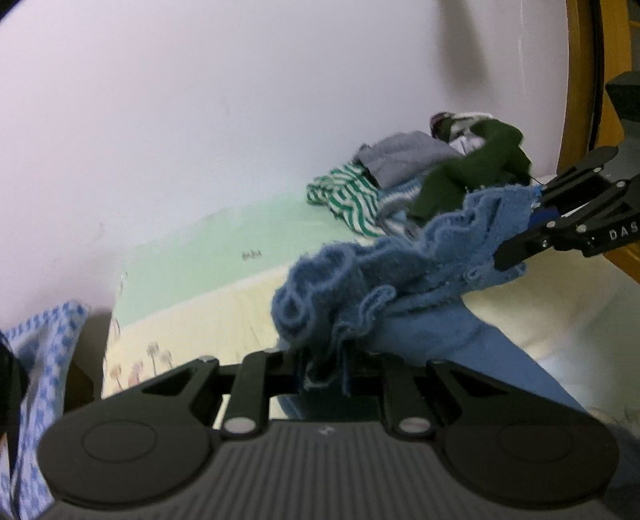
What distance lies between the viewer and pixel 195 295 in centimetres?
39.0

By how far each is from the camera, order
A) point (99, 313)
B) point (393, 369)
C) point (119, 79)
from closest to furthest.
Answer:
1. point (393, 369)
2. point (119, 79)
3. point (99, 313)

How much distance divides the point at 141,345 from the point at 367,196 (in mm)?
411

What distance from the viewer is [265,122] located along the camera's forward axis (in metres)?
0.514

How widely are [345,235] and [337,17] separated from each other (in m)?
0.458

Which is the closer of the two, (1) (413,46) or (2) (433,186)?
(2) (433,186)

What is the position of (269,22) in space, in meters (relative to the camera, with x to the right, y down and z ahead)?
(-0.110, -0.451, 0.404)

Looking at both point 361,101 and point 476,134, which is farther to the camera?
point 361,101

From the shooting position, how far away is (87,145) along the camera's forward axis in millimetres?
363

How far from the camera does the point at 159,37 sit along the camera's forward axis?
329mm

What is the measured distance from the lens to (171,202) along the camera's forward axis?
0.507m

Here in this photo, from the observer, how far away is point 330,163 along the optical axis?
62.3 centimetres

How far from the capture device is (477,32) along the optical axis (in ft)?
1.897

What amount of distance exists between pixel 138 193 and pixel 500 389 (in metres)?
0.592

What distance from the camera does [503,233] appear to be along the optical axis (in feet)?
0.539

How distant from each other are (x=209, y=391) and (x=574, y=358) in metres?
0.360

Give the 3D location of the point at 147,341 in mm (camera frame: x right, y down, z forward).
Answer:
(-234, 95, 322)

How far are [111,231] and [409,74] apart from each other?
0.739 meters

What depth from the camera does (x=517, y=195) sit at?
0.517ft

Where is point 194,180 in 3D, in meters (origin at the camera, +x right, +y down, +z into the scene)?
(-0.257, -0.164, 0.509)

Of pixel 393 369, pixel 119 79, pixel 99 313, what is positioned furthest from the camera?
pixel 99 313

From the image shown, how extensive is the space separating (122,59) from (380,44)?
0.522m

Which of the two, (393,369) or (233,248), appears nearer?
(393,369)
